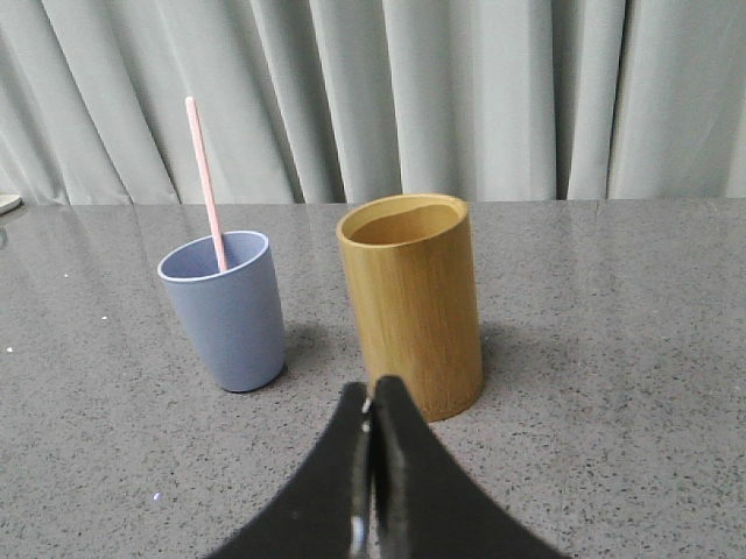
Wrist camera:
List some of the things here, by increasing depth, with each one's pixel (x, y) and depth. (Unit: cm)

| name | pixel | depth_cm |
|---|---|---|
| brown cup | [408, 259] | 31.6 |
| blue cup | [232, 318] | 39.0 |
| pink straw | [195, 126] | 43.3 |

